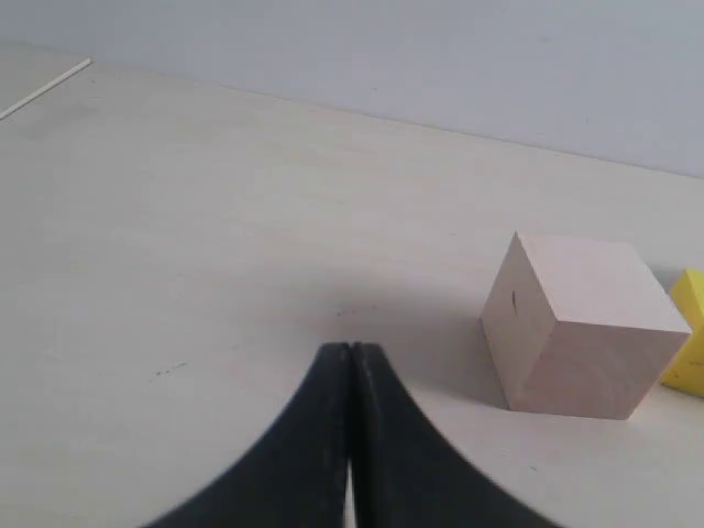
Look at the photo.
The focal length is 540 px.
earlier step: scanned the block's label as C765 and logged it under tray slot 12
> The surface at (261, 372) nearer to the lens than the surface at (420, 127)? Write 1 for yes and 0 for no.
1
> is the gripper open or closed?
the gripper is closed, with its fingers together.
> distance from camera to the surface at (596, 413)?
It's about 13.3 in away.
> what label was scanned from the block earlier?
it was C765
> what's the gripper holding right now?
it isn't holding anything.
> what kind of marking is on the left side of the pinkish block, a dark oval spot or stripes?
spot
